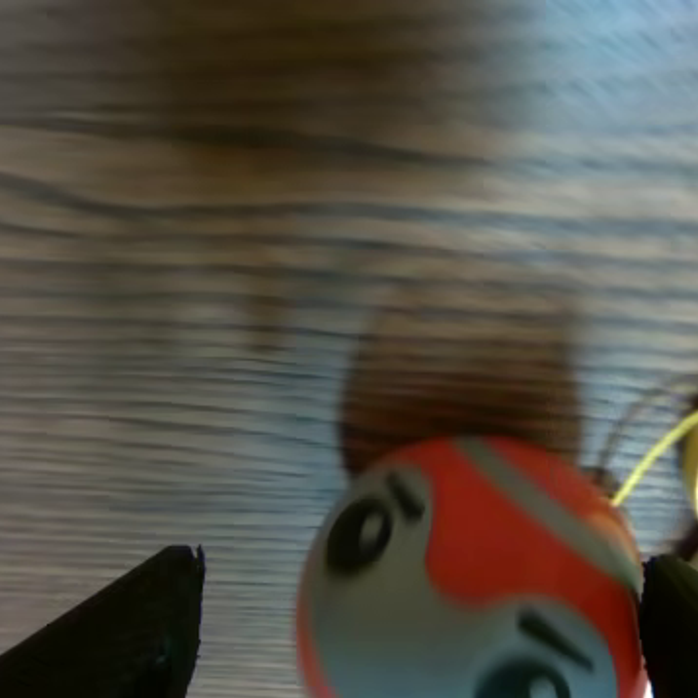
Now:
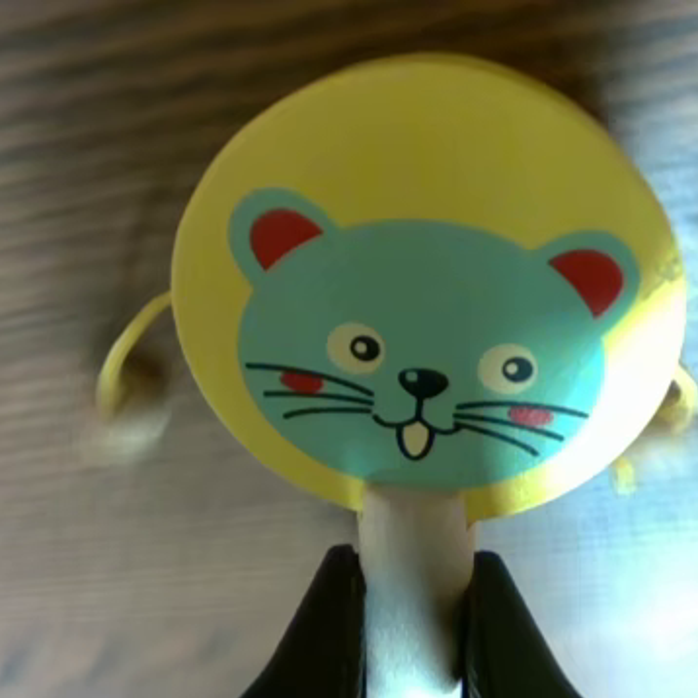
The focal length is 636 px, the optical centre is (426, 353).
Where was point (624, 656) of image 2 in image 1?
out of view
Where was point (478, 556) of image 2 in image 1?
on the gripper
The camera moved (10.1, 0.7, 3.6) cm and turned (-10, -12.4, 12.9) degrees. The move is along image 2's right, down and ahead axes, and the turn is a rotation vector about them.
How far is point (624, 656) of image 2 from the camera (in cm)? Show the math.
In image 1: out of view, so can't triangulate
Depth by eye ≈ 14.4 cm
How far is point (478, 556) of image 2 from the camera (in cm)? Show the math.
In image 1: it moves with the camera, so can't triangulate
Depth by eye ≈ 8.7 cm
